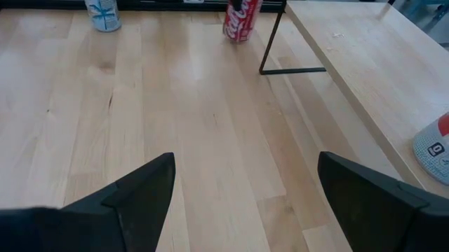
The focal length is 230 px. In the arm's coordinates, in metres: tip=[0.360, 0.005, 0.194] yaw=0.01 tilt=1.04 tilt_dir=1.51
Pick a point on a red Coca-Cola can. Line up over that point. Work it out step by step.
Red Coca-Cola can: at (236, 11)
Where the gripper would land: (214, 246)
Error right in the picture ≈ 0.027 m
Error up in the picture ≈ 0.409 m
Picture right, in the arm's axes = (cos(yaw), sin(yaw)) = (cos(0.01), sin(0.01)) = (1.000, 0.010)
Picture up, in the arm's axes = (-sin(yaw), cos(yaw)) = (-0.010, 1.000)
Move = error right × picture right + error up × picture up = 0.027 × (1.000, 0.010) + 0.409 × (-0.010, 1.000) = (0.023, 0.409) m
New position = tip + move = (0.360, 0.005) + (0.023, 0.409) = (0.383, 0.414) m
Length of the move = √(0.023² + 0.409²) = 0.410 m
Lined up before moving (within 0.02 m)? 0.410 ≥ 0.02, so no
